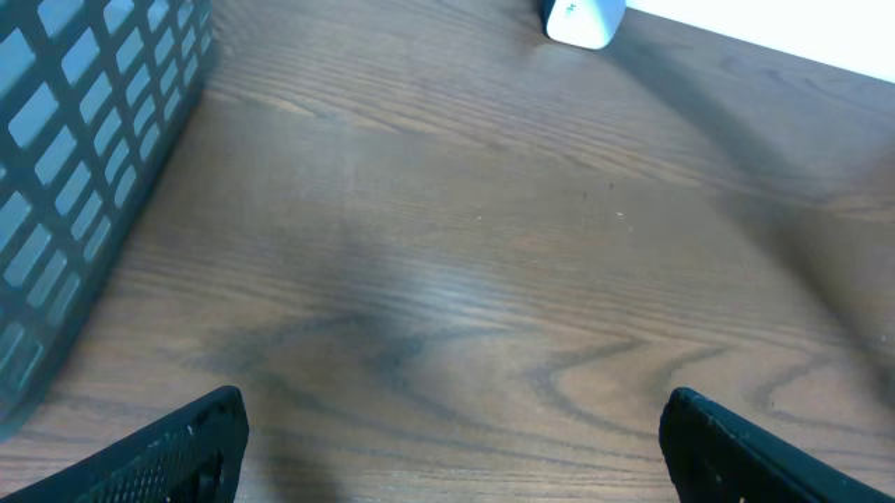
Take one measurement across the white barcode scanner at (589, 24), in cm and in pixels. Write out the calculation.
Actual span ≈ 8.8 cm
Endpoints: (544, 24), (618, 24)
Apparent span = 618 − 544 = 74 px
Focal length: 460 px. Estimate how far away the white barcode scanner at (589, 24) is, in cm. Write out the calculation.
Distance from the camera = focal length × actual span ÷ apparent span = 460 × 8.8 ÷ 74 = 54.7 cm
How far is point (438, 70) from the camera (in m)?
0.469
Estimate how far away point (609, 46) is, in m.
0.587
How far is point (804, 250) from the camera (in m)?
0.482
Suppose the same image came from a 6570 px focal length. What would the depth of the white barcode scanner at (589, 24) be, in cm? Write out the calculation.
Distance from the camera = focal length × actual span ÷ apparent span = 6570 × 8.8 ÷ 74 = 781.3 cm
